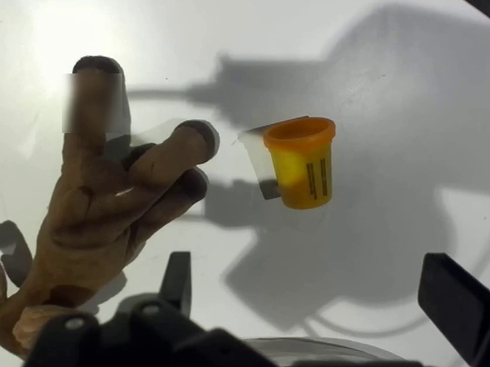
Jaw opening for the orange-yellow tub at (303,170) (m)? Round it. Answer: Approximately 0.04 m
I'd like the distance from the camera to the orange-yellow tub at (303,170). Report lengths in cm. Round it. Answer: Approximately 30 cm
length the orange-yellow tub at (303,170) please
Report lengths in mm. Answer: Approximately 69 mm
